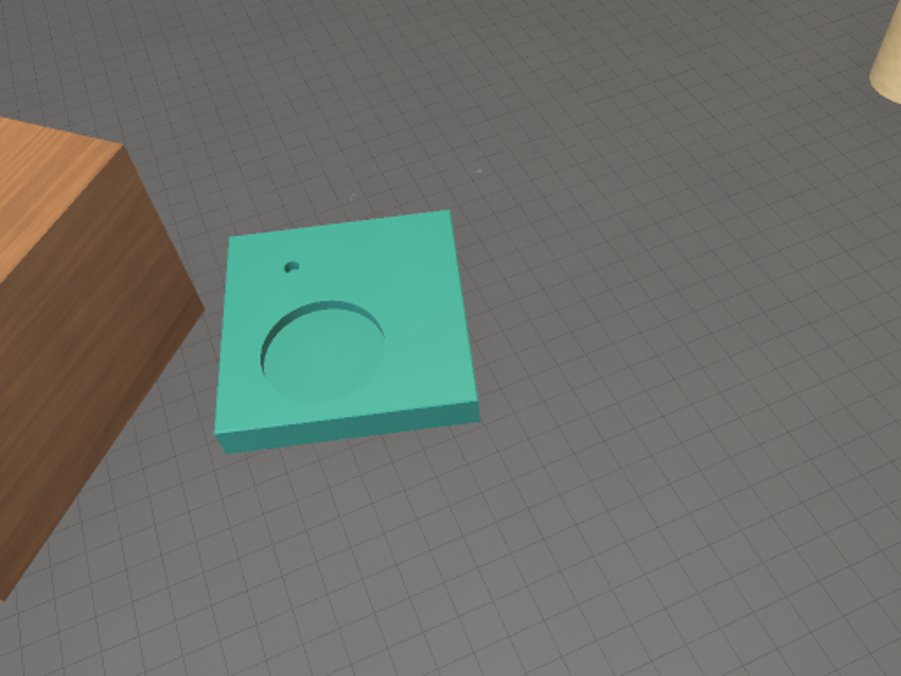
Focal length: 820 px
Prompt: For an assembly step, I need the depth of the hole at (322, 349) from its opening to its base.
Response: 0.2 inches

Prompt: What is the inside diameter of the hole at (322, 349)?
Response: 1.6 inches

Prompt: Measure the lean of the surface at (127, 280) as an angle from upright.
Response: 0°

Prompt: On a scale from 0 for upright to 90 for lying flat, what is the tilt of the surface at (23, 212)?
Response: 90°

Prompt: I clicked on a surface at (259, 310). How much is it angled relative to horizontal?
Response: 0°

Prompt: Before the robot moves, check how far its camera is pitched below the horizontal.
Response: 53°

